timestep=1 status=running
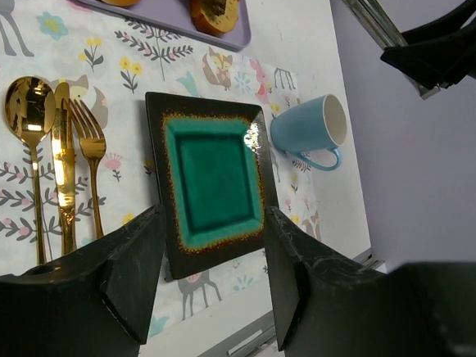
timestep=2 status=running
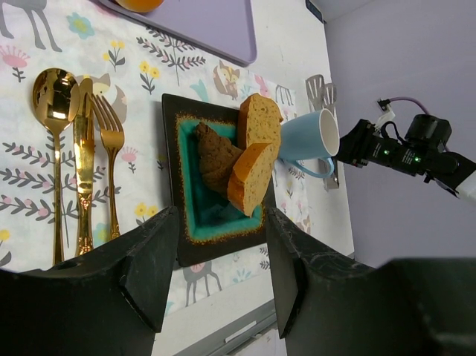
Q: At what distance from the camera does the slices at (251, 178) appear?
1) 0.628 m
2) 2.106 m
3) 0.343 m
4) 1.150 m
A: 3
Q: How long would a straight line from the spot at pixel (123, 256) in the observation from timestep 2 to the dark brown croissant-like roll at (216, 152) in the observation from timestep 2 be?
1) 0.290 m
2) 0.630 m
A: 1
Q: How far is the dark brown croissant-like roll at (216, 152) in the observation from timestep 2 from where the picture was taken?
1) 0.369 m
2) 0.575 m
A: 1
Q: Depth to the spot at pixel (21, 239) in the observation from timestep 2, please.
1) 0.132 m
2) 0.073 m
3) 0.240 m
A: 3
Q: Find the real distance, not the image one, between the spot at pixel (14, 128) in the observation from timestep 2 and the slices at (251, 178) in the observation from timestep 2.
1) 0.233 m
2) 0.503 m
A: 1
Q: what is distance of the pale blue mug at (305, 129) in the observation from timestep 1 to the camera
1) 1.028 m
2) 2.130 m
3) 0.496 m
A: 3
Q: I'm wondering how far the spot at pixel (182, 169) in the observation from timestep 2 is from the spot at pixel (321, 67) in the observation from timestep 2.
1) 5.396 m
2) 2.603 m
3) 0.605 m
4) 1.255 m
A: 3
